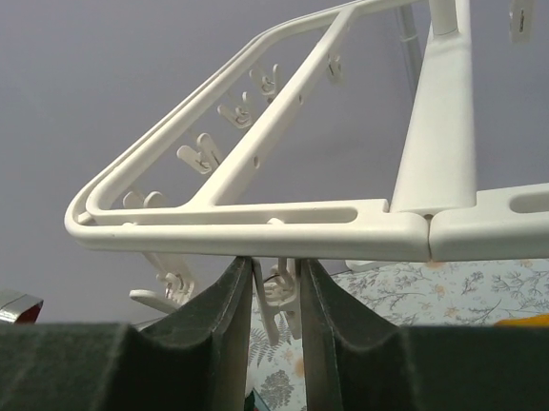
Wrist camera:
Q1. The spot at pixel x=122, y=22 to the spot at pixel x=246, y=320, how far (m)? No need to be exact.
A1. Approximately 0.53 metres

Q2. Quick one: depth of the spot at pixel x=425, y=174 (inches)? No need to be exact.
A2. Approximately 5 inches

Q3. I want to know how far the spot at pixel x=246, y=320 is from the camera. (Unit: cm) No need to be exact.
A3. Approximately 12 centimetres

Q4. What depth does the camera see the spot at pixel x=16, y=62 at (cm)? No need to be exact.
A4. Approximately 55 centimetres

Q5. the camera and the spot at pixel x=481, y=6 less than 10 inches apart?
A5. Nope

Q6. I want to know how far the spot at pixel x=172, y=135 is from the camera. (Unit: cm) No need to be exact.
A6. Approximately 25 centimetres

